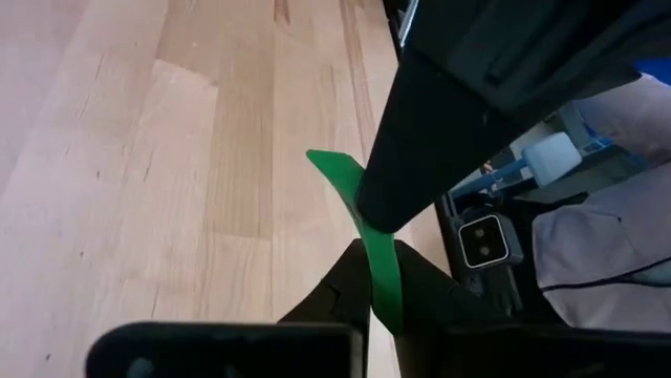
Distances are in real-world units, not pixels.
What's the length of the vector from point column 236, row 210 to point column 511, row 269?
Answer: Roughly 248 mm
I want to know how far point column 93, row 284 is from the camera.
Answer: Roughly 168 mm
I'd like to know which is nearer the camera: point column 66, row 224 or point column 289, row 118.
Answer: Point column 66, row 224
